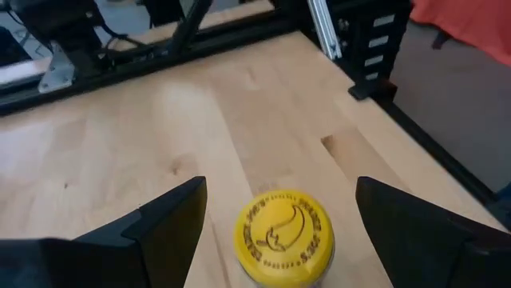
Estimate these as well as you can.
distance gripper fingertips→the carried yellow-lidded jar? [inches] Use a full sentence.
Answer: The carried yellow-lidded jar sits 1.0 inches from the gripper's fingertips.
